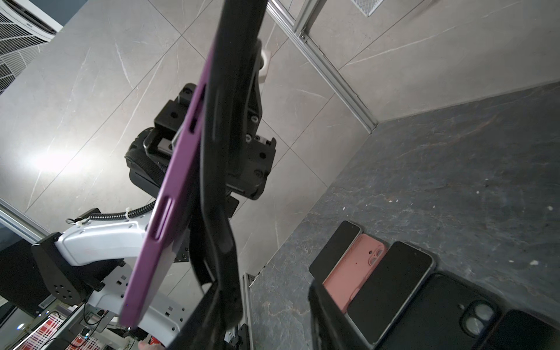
### How far forward until the jaws are level with the black phone case at column 348, row 230? Answer in millimetres. Use a full sentence.
Looking down the gripper's axis, the fingertips are behind the black phone case at column 348, row 230 by 284 millimeters.

### To center the gripper on the black phone case at column 348, row 230, go left or right? Use a full sentence.
The black phone case at column 348, row 230 is positioned to the gripper's right.

